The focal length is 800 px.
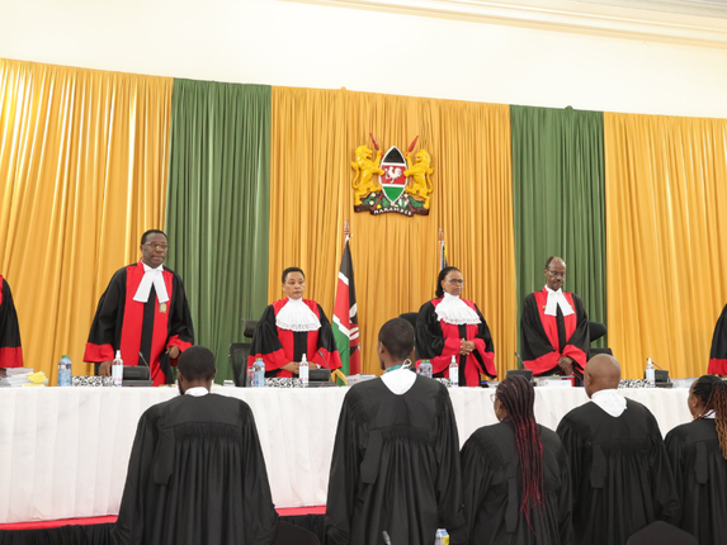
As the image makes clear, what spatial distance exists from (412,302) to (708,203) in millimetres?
4635

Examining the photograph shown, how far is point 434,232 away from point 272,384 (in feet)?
15.4

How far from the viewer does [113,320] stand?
7074mm

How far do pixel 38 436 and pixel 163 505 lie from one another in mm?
1600

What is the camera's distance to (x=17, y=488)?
5.20 m

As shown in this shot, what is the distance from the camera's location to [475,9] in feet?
35.1

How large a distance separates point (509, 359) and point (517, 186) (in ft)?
7.66

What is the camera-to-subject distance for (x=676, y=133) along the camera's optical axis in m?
11.1

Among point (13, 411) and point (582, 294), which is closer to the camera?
point (13, 411)

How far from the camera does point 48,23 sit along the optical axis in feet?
32.0

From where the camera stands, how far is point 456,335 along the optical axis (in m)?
7.90

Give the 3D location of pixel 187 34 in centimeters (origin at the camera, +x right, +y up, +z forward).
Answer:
(-220, 298, 1015)

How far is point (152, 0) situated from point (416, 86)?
137 inches

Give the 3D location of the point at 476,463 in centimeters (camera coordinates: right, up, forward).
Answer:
(56, -94, 390)

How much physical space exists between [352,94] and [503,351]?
384cm

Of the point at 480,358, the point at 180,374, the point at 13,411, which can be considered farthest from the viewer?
the point at 480,358

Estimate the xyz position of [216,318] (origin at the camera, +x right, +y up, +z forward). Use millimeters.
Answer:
(-1737, -549, 9574)

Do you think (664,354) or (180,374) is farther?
(664,354)

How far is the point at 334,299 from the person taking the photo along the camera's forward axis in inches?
386

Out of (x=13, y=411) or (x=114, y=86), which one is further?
(x=114, y=86)

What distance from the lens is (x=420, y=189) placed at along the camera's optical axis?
10.2 meters

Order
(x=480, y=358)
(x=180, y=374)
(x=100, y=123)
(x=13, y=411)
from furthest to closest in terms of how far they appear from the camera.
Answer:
(x=100, y=123), (x=480, y=358), (x=13, y=411), (x=180, y=374)

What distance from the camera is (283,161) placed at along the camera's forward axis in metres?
10.00
